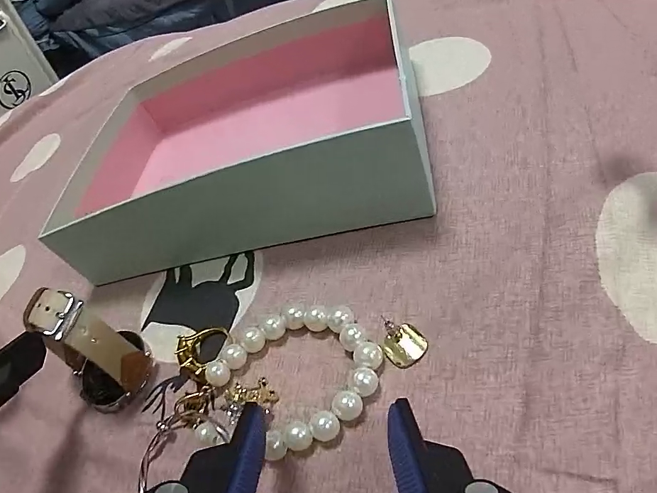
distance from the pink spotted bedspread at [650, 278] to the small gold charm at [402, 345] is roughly 9.2 cm
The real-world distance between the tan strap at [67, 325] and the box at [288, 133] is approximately 16.1 cm.
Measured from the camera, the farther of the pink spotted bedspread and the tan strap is the tan strap.
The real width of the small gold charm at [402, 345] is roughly 1.5 cm.
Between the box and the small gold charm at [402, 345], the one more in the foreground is the small gold charm.
